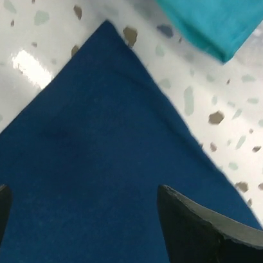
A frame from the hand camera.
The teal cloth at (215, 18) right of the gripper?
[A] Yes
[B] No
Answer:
[A]
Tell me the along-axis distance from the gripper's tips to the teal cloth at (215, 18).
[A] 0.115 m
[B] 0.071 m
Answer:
[B]
